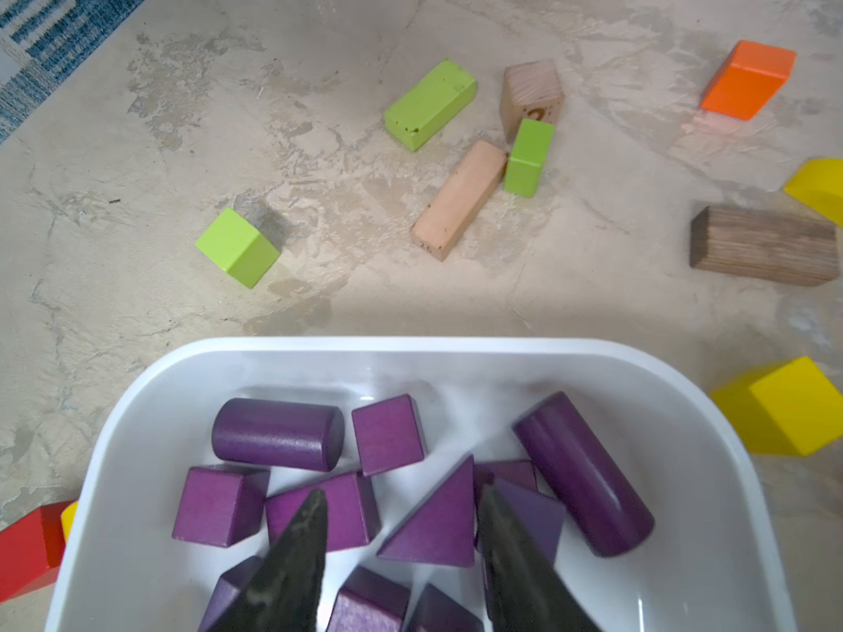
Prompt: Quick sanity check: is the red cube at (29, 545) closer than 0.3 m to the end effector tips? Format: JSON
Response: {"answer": true}

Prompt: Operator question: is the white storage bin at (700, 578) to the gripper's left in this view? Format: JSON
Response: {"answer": false}

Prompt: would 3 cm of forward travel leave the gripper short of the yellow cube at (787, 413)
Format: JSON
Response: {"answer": true}

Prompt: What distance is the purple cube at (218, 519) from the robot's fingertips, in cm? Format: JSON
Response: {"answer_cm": 12}

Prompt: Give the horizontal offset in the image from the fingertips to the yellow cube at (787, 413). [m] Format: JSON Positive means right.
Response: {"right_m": 0.16}

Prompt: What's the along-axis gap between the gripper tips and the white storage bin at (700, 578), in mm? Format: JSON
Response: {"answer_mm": 15}

